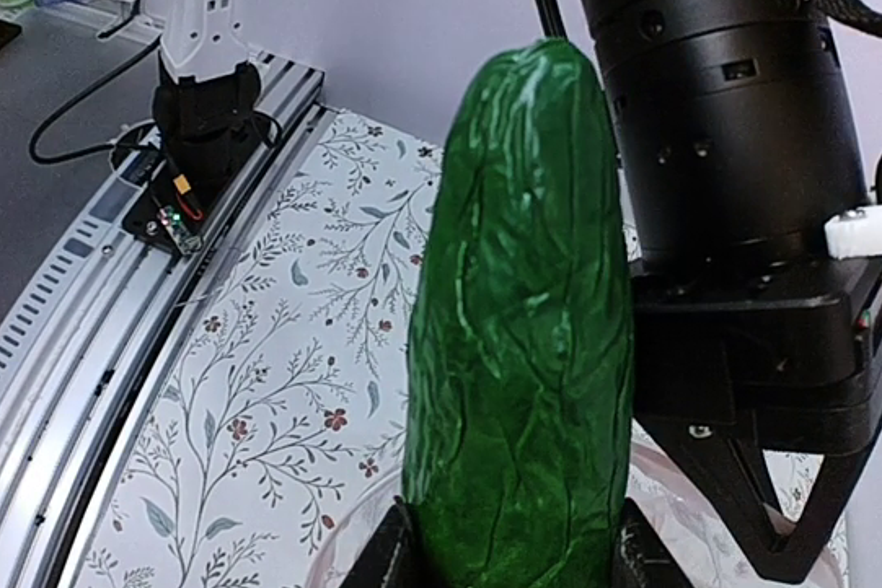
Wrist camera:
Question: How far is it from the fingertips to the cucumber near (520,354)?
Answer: approx. 4.3 cm

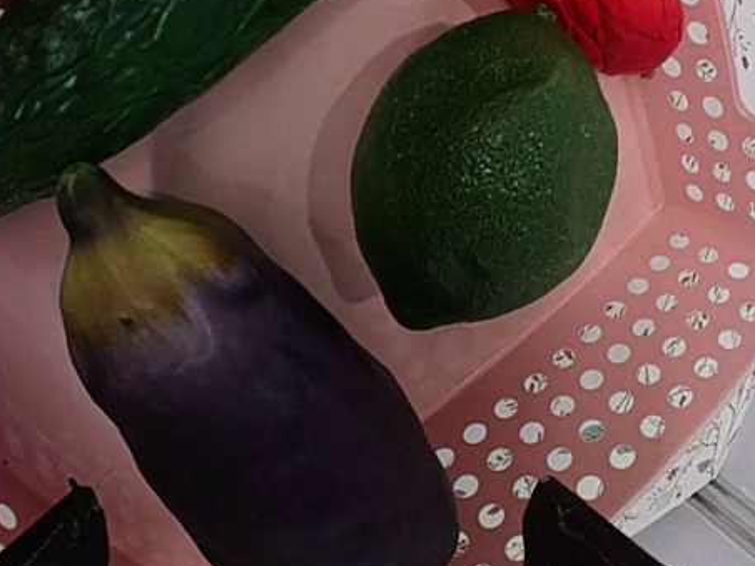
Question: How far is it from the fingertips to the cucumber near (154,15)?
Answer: approx. 9.5 cm

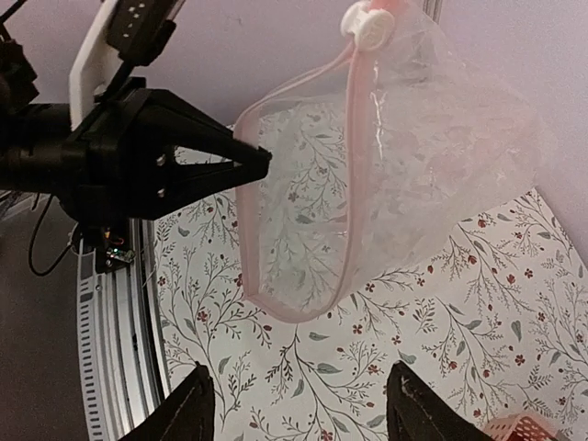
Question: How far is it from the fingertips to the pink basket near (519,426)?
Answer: approx. 36.4 cm

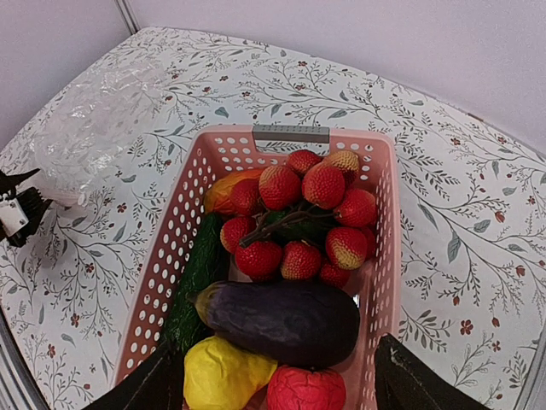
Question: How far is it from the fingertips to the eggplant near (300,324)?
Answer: approx. 11.5 cm

